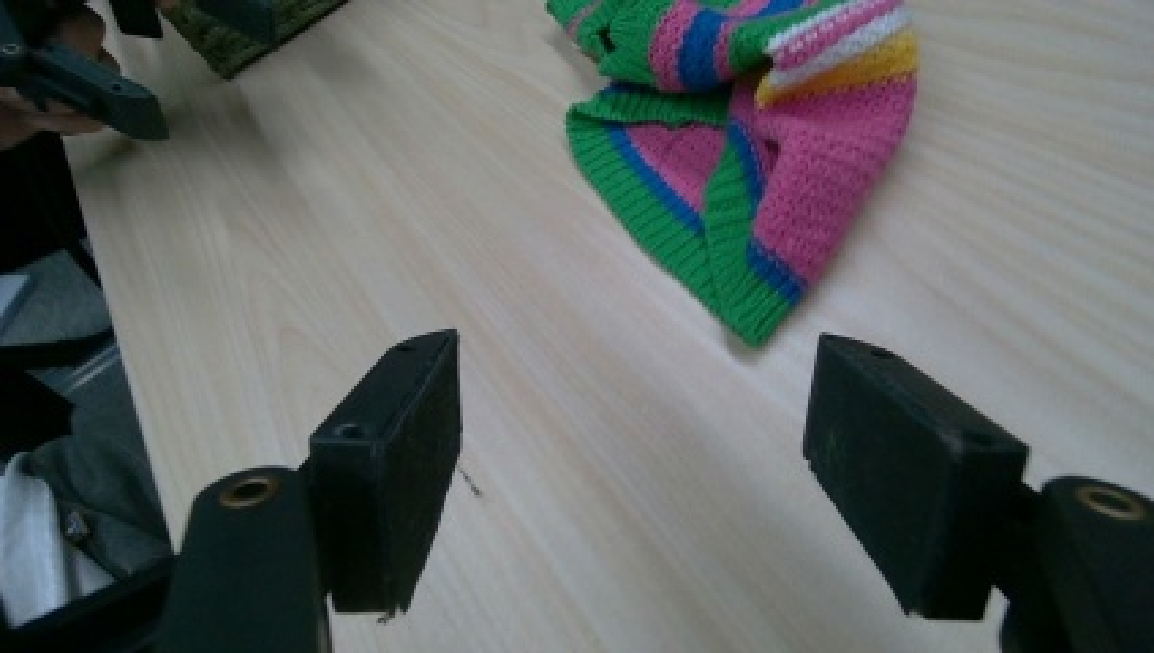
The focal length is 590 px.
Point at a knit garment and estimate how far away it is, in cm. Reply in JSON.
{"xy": [749, 151], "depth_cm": 20.8}
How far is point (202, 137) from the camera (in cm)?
33.8
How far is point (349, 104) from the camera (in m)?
0.315
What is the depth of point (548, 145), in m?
0.260
